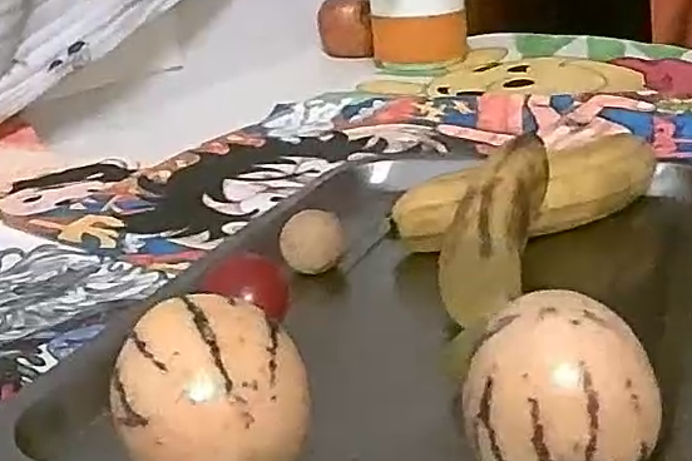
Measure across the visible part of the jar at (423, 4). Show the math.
Physical size ≈ 7.6 cm
Edge pixels: (370, 7), (464, 3)
Apparent size = √((464 − 370)² + (7 − 3)²) = 94 px
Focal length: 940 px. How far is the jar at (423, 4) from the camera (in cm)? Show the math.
Depth = focal length × physical size / apparent size = 940 × 7.6 / 94 = 76.0 cm
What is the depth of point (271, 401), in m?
0.23
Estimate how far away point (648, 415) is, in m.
0.21
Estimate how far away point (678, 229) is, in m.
0.37
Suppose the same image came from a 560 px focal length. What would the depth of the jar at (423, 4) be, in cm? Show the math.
Depth = focal length × physical size / apparent size = 560 × 7.6 / 94 = 45.3 cm
